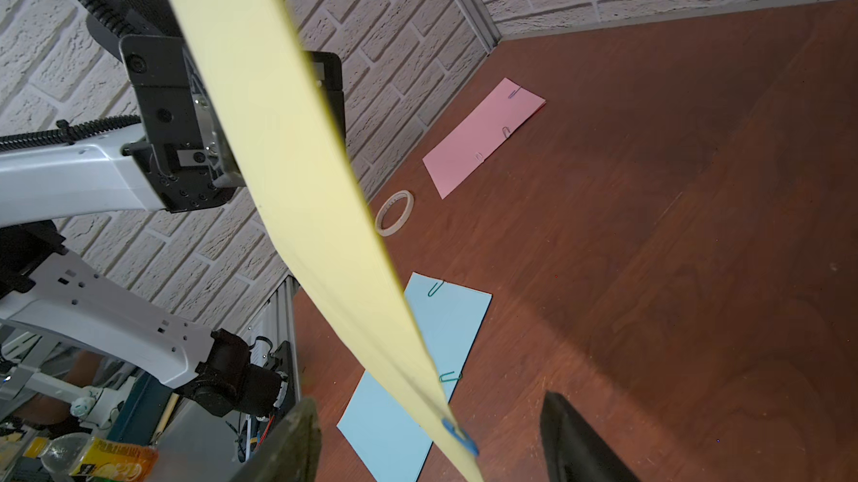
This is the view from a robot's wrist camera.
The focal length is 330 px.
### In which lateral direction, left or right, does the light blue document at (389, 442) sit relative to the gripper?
Looks like left.

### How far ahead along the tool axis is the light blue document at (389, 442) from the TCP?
15.3 centimetres more.

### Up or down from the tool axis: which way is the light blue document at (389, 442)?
Shift down.

